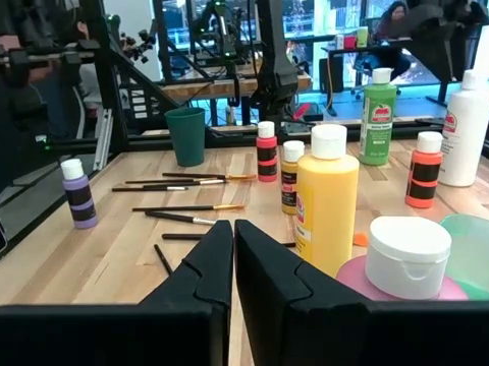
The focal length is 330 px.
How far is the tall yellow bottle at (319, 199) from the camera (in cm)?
26.2
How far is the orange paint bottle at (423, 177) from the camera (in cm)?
44.1
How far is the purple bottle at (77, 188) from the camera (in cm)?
48.1
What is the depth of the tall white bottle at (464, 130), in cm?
45.9
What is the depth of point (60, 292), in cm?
36.1
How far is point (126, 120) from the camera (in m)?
0.859
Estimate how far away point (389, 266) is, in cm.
12.1
